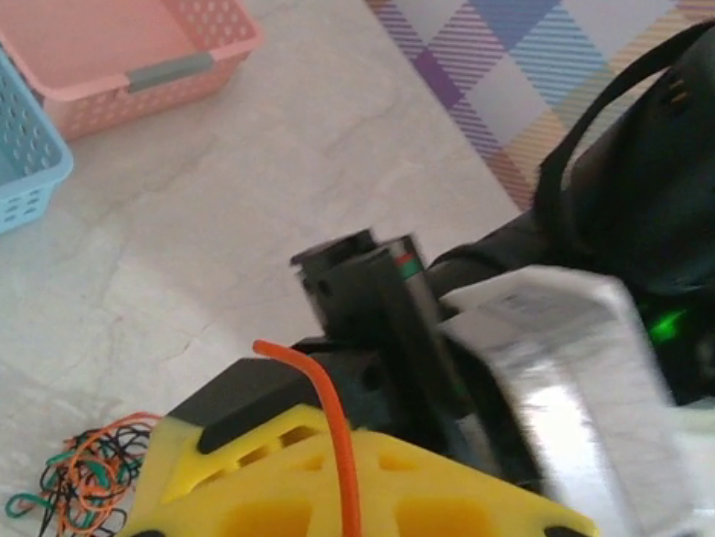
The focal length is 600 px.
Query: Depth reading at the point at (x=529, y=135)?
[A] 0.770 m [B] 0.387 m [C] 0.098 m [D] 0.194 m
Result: A
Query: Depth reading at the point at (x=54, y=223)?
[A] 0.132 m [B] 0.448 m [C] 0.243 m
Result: B
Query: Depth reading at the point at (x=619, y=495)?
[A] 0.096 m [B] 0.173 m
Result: A
